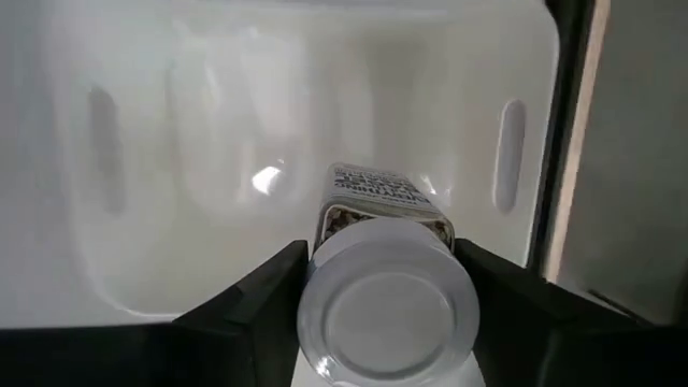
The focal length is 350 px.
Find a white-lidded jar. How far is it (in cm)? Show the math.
Pixel: (390, 317)
Opposite edges: (301, 302), (476, 302)
Size in the image = 476 - 301 = 175 px
Actual size ≈ 4.3 cm
Depth = focal length * actual size / size in the image = 350 * 4.3 / 175 = 8.6 cm
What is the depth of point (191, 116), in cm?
21.2
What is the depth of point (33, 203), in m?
0.214
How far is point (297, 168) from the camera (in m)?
0.225
